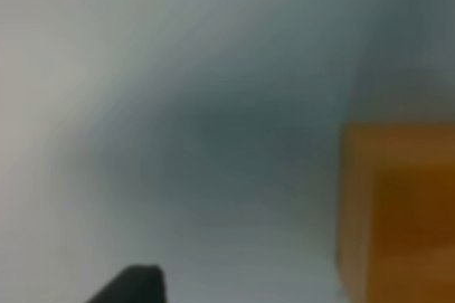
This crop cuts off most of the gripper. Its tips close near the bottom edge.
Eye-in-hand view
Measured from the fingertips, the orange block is 34mm away.
